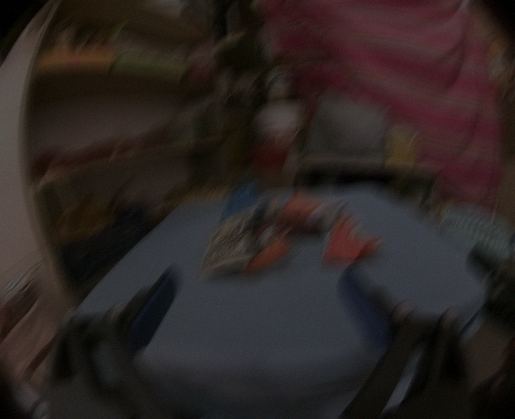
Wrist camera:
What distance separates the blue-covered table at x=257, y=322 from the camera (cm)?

20.3

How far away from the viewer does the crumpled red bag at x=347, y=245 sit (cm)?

27.6

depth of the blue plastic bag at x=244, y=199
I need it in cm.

38.5

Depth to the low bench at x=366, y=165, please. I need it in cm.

79.6

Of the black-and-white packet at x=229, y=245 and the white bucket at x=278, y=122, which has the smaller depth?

black-and-white packet

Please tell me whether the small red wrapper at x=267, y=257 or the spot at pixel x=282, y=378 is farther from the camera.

small red wrapper at x=267, y=257

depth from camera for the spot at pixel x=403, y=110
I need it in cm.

86.2

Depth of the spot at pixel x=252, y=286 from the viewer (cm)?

26.6

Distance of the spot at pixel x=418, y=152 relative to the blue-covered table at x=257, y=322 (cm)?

134.3

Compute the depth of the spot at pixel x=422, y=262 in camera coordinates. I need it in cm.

23.4

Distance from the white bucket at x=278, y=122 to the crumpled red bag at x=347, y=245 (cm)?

98.3

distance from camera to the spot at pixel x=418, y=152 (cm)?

91.2

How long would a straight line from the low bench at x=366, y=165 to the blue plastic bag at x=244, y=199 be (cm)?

69.5

